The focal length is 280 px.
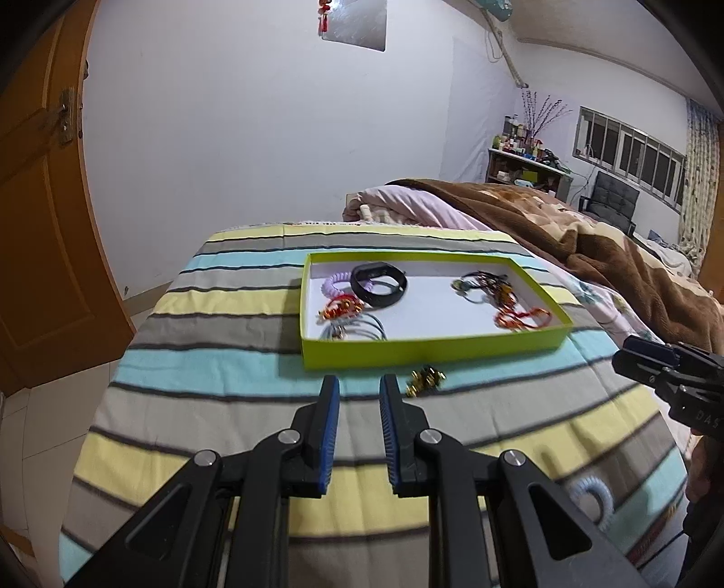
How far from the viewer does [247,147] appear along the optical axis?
1.006 meters

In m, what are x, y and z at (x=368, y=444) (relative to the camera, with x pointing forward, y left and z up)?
(0.171, -0.007, -0.090)

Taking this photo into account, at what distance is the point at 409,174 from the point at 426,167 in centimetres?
16.5

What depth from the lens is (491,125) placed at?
1.802m

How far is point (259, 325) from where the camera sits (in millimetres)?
259

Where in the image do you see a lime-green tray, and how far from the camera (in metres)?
(430, 353), 0.219 metres

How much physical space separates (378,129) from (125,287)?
1.546 m

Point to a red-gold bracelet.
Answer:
[340, 310]

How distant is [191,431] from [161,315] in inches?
6.30

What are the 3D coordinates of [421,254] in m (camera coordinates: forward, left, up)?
(0.335, -0.079, 0.070)

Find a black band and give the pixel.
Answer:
(379, 284)

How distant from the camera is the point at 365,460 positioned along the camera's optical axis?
16.2cm

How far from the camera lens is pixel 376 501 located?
0.139 metres

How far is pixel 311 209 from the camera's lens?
1373mm

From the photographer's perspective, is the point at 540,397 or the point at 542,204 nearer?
the point at 540,397

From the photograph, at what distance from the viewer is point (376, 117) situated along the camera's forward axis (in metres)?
1.261

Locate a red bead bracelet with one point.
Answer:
[523,319]

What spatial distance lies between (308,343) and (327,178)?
1.336 metres

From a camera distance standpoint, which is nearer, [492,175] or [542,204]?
[542,204]

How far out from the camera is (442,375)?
0.217 metres

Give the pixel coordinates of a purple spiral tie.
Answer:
(335, 285)

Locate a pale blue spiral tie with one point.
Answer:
(593, 498)

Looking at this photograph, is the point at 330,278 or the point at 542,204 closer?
the point at 330,278
